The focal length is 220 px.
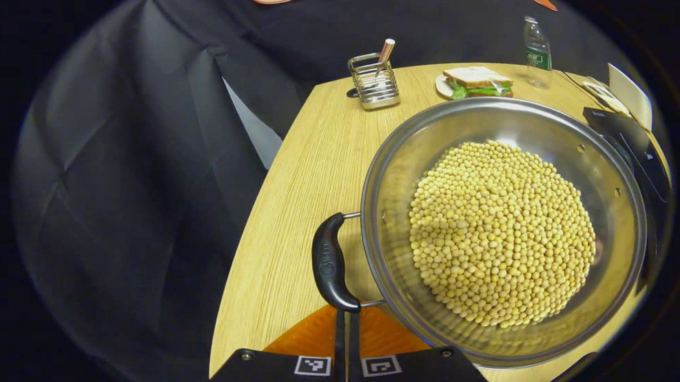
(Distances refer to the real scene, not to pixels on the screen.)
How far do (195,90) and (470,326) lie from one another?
0.79 metres

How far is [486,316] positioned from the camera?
3.85 inches

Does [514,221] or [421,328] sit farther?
[514,221]

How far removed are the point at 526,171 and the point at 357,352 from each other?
214mm

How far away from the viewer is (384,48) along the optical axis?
242mm

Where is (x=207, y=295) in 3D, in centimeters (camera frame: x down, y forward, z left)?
(36.8, 52.3, 41.6)

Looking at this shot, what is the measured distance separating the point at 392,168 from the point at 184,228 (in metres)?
0.61

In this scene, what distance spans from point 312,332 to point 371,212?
0.09m

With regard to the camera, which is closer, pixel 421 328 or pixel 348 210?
pixel 421 328

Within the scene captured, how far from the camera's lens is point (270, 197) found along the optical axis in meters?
0.26

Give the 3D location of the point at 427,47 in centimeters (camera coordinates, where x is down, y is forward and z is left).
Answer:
(-50.6, 50.1, -26.9)

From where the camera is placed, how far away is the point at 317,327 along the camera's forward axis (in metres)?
0.09

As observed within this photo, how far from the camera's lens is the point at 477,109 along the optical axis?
175mm

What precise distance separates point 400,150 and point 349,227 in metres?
0.09

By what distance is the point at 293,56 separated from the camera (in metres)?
0.60

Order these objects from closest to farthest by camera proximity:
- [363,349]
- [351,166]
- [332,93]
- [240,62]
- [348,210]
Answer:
[363,349]
[348,210]
[351,166]
[332,93]
[240,62]

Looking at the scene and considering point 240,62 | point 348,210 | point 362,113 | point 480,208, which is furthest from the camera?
point 240,62

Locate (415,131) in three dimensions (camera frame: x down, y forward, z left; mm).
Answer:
(-58, 176, -65)

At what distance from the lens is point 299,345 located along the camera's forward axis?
7.7cm

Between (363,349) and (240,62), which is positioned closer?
(363,349)

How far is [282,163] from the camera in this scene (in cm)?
30.9

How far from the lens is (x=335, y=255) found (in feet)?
0.42

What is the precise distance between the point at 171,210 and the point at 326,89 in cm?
55.2
